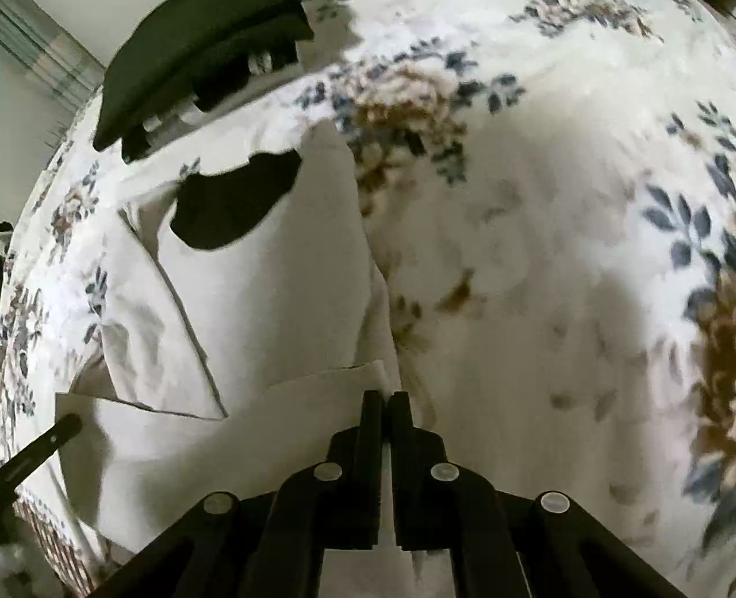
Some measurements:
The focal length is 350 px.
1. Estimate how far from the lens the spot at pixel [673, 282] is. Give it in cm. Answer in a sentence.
Looking through the camera, the spot at pixel [673, 282] is about 17.7 centimeters away.
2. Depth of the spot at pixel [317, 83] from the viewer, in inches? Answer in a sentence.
The distance from the camera to the spot at pixel [317, 83] is 13.5 inches.
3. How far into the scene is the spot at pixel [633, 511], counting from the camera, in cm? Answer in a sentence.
From the lens, the spot at pixel [633, 511] is about 14.0 centimeters away.
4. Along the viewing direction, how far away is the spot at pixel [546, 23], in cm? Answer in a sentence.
The spot at pixel [546, 23] lies at roughly 28.2 centimeters from the camera.
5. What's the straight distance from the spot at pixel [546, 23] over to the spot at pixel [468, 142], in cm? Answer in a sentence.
The straight-line distance between the spot at pixel [546, 23] and the spot at pixel [468, 142] is 23.0 centimeters.
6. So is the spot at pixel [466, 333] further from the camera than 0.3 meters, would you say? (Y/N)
N
